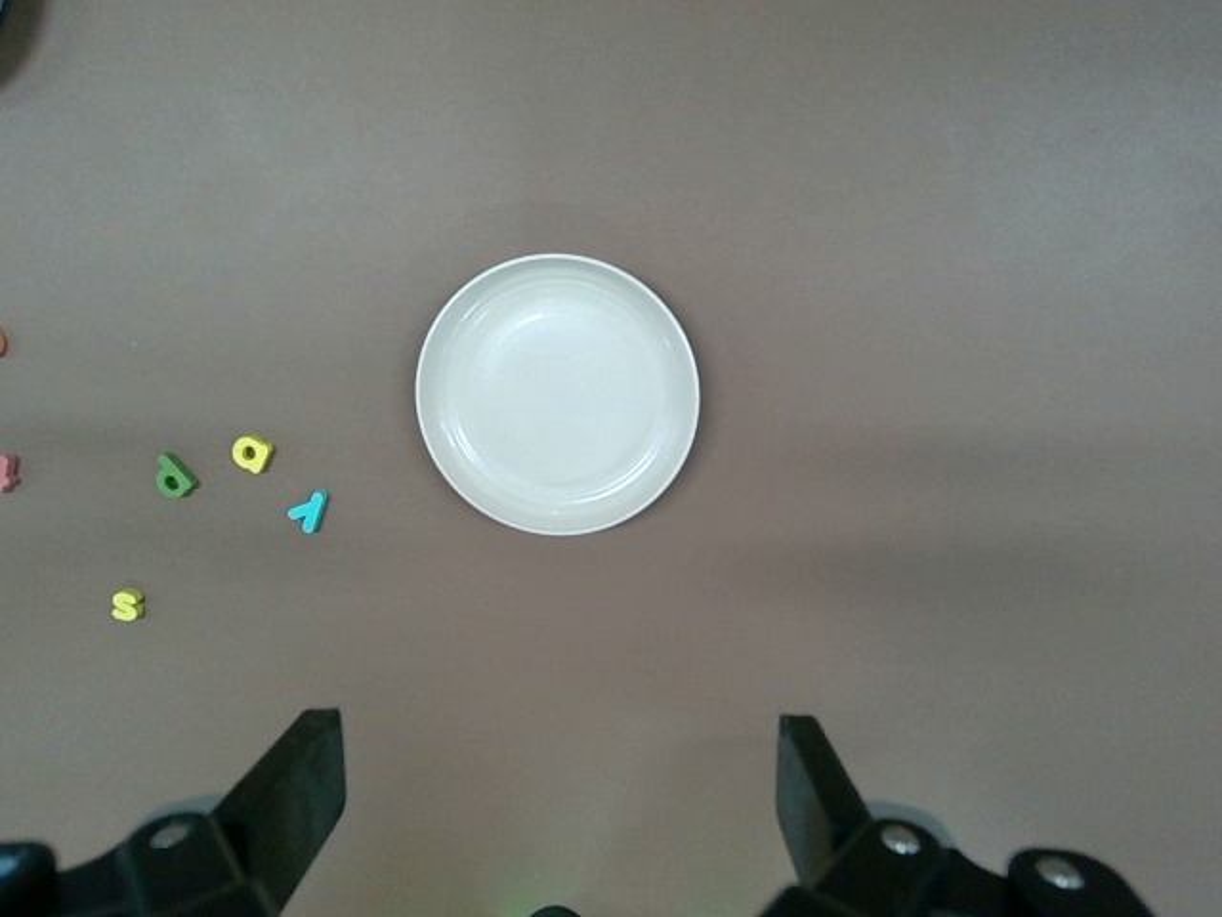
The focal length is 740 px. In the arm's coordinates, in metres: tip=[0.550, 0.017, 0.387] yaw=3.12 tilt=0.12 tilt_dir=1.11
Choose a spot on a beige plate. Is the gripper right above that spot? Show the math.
Beige plate: at (560, 394)
Going straight down, the gripper lands at: (621, 427)
Error right in the picture ≈ -0.045 m
Error up in the picture ≈ 0.024 m
Picture right, in the arm's axes = (cos(yaw), sin(yaw)) = (cos(3.12), sin(3.12)) = (-1.000, 0.022)
Picture up, in the arm's axes = (-sin(yaw), cos(yaw)) = (-0.022, -1.000)
Move = error right × picture right + error up × picture up = -0.045 × (-1.000, 0.022) + 0.024 × (-0.022, -1.000) = (0.044, -0.025) m
Target = tip + move = (0.550, 0.017) + (0.044, -0.025) = (0.594, -0.008) m
Length of the move = √(0.044² + (-0.025)²) = 0.051 m
Lined up (within 0.02 m)? 0.051 ≥ 0.02, so no
